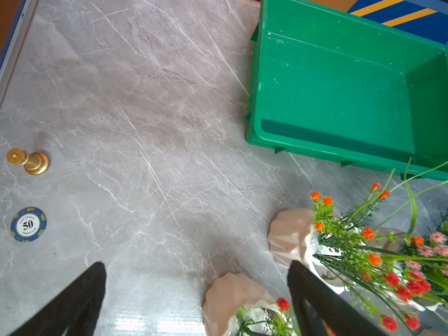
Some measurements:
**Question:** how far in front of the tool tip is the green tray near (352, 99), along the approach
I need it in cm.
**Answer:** approximately 31.9 cm

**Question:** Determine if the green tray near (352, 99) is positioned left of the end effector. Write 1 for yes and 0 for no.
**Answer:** 0

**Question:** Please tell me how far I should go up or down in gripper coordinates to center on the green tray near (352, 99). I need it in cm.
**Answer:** up: 2.9 cm

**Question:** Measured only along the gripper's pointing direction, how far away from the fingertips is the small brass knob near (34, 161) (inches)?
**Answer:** approximately 6.1 in

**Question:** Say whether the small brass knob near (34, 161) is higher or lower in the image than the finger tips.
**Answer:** higher

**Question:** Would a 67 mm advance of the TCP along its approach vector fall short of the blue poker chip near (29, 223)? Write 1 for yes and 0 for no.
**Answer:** 1

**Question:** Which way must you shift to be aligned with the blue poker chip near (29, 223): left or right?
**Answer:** left

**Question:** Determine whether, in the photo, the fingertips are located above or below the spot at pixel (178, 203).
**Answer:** below

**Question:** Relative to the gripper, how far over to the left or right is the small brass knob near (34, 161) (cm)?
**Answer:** left: 21.0 cm

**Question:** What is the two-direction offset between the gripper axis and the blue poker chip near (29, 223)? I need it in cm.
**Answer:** left: 21.9 cm / down: 8.5 cm

